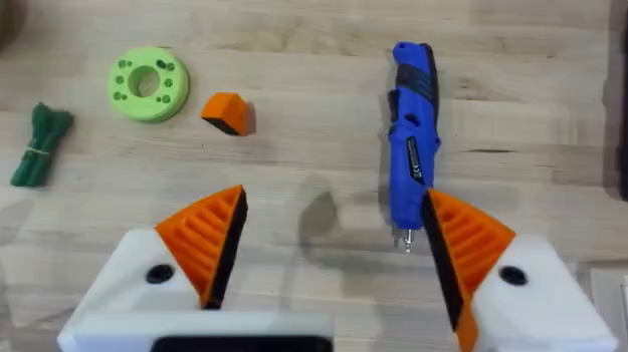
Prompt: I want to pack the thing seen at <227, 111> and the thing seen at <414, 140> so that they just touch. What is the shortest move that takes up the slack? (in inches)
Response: ~6.2 inches

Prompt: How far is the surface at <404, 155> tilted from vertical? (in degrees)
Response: ~66°

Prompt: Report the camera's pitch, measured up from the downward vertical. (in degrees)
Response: ~7°

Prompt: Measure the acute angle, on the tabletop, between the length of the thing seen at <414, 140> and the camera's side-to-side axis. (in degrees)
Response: ~88°

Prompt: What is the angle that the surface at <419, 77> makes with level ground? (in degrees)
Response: ~4°

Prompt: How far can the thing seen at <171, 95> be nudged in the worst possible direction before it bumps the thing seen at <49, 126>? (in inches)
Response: ~2.2 inches

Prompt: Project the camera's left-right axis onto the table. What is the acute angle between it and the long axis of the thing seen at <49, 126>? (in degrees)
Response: ~74°

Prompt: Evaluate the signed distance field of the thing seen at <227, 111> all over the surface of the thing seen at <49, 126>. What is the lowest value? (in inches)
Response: ~7.3 inches

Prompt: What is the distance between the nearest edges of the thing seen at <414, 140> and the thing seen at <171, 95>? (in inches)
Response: ~9.0 inches

